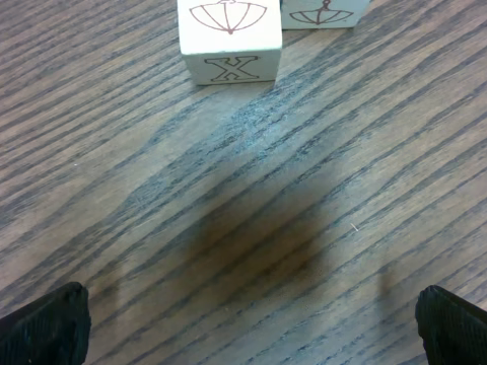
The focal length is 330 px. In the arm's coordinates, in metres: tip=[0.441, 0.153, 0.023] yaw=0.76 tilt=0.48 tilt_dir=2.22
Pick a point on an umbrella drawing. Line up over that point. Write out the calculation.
Umbrella drawing: at (319, 19)
Where the gripper would land: (256, 278)
Offset right in the picture ~ 0.022 m
Offset up in the picture ~ 0.094 m
Picture right, in the arm's axes = (cos(yaw), sin(yaw)) = (cos(0.76), sin(0.76)) = (0.725, 0.689)
Picture up, in the arm's axes = (-sin(yaw), cos(yaw)) = (-0.689, 0.725)
Move = offset right * picture right + offset up * picture up = 0.022 * (0.725, 0.689) + 0.094 * (-0.689, 0.725) = (-0.049, 0.083) m
Target = tip + move = (0.441, 0.153) + (-0.049, 0.083) = (0.392, 0.236) m
Distance to move = sqrt((-0.049)**2 + 0.083**2) = 0.096 m
Lined up before the move (within 0.02 m)? 0.096 >= 0.02, so no
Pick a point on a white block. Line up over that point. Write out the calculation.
White block: at (228, 28)
Where the gripper would land: (256, 278)
Offset right in the picture ~ -0.010 m
Offset up in the picture ~ 0.078 m
Picture right, in the arm's axes = (cos(yaw), sin(yaw)) = (cos(0.76), sin(0.76)) = (0.725, 0.689)
Picture up, in the arm's axes = (-sin(yaw), cos(yaw)) = (-0.689, 0.725)
Move = offset right * picture right + offset up * picture up = -0.010 * (0.725, 0.689) + 0.078 * (-0.689, 0.725) = (-0.061, 0.050) m
Target = tip + move = (0.441, 0.153) + (-0.061, 0.050) = (0.380, 0.203) m
Distance to move = sqrt((-0.061)**2 + 0.050**2) = 0.079 m
Lined up before the move (within 0.02 m)? 0.079 >= 0.02, so no
